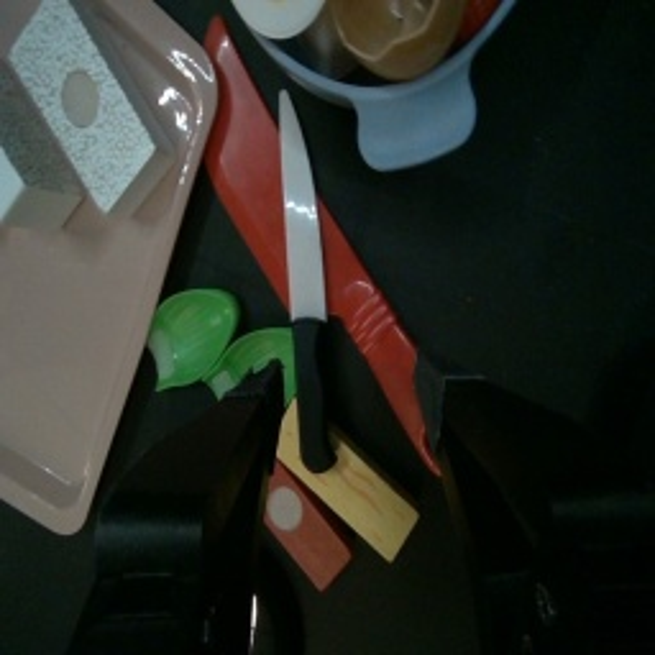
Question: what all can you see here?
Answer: there's a pinkish tray with pale speckled blocks, a red plastic knife, a black-handled knife, two green pieces, a yellowish wooden block, a reddish block, a blue-grey container with things in it, and dark gripper fingers.

Question: Tell me the distance from the camera to pixel (275,134). I need it in millimetres.
Answer: 227 millimetres

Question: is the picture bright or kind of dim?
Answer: it's pretty dim, with dark surroundings and a slightly soft, grainy look.

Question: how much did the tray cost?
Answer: i can't tell what it cost from a photo.

Question: Compute the depth of pixel (300,241) in camera coordinates. I need it in millimetres.
Answer: 228 millimetres

Question: Could you work out the distance between pixel (313,285) and pixel (310,267)? I need it in millimetres.
Answer: 8 millimetres

Question: Camera-to-knife at pixel (305,269) range? I need it in millimetres.
Answer: 229 millimetres

